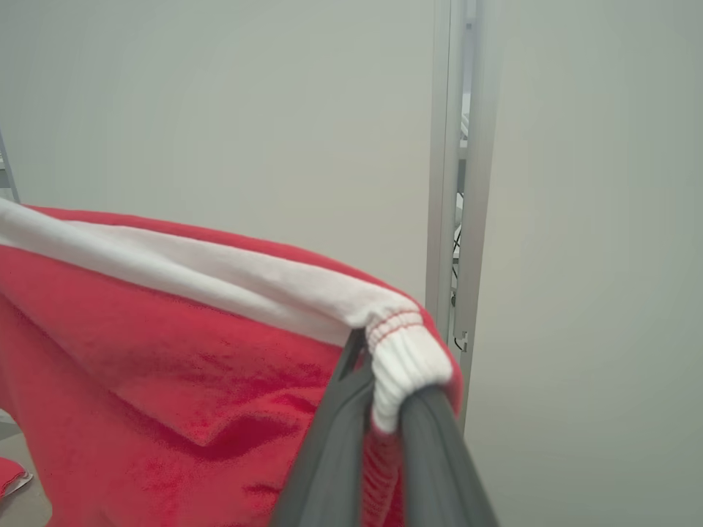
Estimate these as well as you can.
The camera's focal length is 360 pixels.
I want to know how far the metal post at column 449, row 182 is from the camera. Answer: It's roughly 498 mm from the lens.
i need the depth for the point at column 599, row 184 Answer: The camera is 415 mm from the point at column 599, row 184.
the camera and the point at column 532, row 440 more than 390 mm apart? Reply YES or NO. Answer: YES
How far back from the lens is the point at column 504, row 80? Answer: Somewhere near 443 mm.
